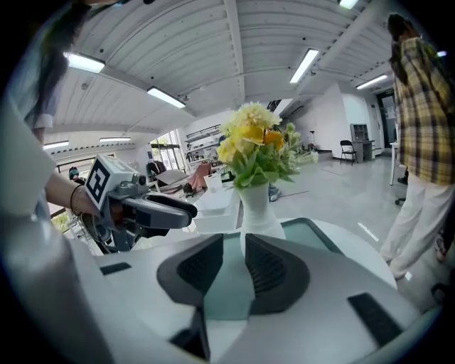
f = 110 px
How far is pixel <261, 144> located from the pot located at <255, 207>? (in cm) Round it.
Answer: It comes to 10 centimetres.
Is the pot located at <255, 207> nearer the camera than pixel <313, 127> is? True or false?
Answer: true
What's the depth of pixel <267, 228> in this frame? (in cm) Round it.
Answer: I'd say 18 centimetres.
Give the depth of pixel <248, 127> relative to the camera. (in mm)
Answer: Pixel <248, 127> sits about 145 millimetres away.
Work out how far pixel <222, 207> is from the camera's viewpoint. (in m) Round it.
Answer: Somewhere near 1.11 metres.
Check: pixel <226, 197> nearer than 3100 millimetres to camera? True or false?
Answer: true
